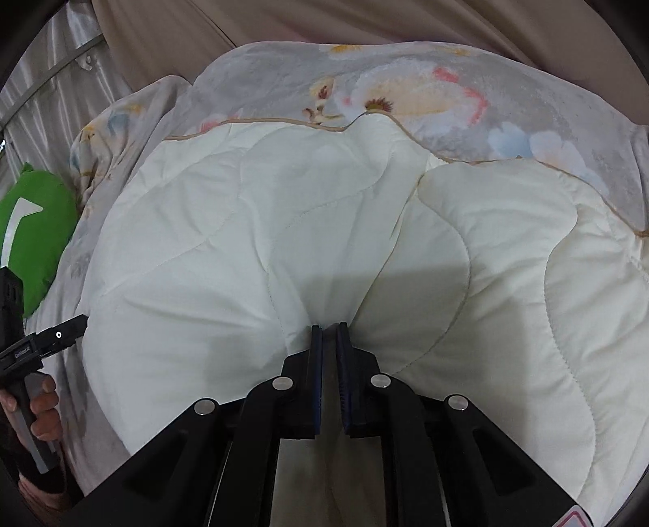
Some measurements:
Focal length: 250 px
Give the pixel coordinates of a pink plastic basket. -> I can't answer that: there isn't a pink plastic basket in the photo.
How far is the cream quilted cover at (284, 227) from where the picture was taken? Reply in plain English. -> It's roughly 0.152m from the lens.
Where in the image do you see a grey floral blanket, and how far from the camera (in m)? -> (406, 89), 0.230m
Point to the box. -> No box in view, so I can't say.
